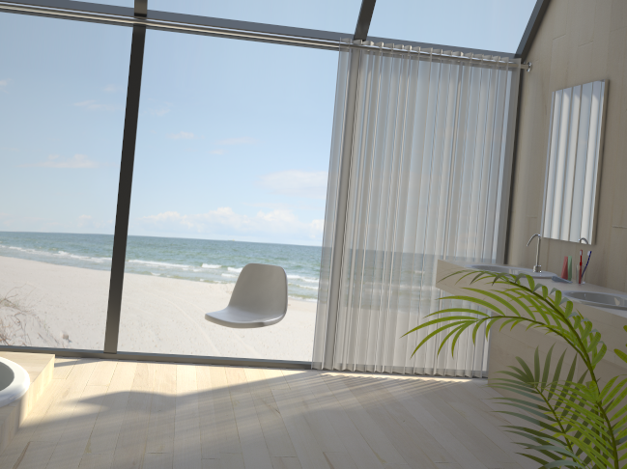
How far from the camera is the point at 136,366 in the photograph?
517 centimetres

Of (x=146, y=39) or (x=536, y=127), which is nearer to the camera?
(x=536, y=127)

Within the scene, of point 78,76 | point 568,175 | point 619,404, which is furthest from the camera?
point 78,76

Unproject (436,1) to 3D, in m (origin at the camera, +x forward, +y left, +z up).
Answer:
(15.33, -2.24, 4.25)

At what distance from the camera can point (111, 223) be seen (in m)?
15.2

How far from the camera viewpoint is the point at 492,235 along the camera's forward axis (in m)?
5.48

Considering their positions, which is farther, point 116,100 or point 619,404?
point 116,100

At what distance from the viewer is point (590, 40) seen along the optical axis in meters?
4.63

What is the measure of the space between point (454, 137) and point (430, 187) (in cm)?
36

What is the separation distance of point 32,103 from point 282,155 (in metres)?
4.42

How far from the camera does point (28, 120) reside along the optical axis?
14.6 m

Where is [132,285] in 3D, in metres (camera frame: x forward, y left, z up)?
(15.40, 3.22, -0.90)

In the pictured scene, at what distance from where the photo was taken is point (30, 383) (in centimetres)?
405

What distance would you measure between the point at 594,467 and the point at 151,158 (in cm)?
1404

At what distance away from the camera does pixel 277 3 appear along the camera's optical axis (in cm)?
1543

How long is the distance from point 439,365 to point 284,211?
10257mm

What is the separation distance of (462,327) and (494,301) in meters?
2.43

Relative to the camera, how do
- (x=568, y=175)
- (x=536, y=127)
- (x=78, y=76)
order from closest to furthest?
1. (x=568, y=175)
2. (x=536, y=127)
3. (x=78, y=76)

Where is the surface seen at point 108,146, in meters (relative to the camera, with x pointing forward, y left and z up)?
(15.13, 3.62, 1.57)

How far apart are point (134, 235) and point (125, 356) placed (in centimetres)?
1028

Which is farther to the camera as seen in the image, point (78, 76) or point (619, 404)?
point (78, 76)

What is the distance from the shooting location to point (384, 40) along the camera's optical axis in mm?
5448

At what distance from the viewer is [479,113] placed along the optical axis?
5.47m
